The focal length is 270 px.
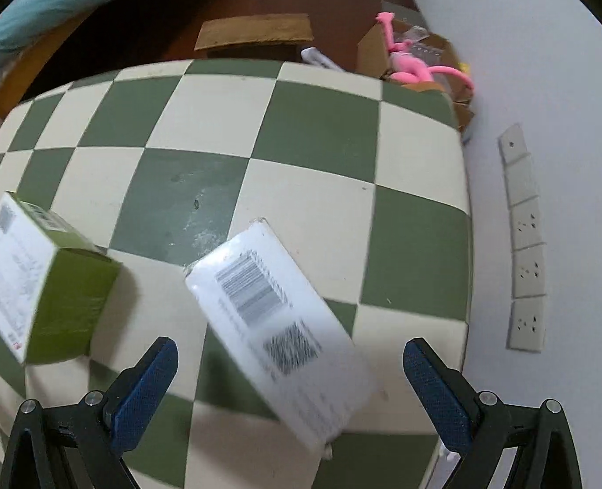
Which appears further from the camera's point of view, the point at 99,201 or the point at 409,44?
the point at 409,44

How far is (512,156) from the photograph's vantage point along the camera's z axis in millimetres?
403

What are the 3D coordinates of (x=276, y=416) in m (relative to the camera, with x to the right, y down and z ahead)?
(-0.013, 0.095, 0.129)

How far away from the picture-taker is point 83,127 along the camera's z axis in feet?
0.537

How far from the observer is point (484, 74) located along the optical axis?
46.7cm

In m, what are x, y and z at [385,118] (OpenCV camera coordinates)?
(0.061, -0.091, 0.176)

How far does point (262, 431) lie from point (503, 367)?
1.531 ft

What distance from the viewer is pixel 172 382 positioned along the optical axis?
12.8cm

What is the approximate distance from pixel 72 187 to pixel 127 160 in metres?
0.055

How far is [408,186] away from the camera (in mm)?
164

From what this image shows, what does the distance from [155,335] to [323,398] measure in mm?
100

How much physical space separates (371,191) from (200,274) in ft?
0.360

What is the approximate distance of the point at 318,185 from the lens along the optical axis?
0.524 feet

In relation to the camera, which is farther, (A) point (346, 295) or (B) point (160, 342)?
(A) point (346, 295)

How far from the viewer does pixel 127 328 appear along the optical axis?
0.133 m

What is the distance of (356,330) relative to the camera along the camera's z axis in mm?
142

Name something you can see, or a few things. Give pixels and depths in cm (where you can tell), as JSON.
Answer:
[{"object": "green box", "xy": [49, 280]}, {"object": "table", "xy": [314, 109], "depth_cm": 17.3}, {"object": "white box", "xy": [282, 329], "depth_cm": 10.8}]

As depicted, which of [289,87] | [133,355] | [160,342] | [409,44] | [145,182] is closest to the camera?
[160,342]
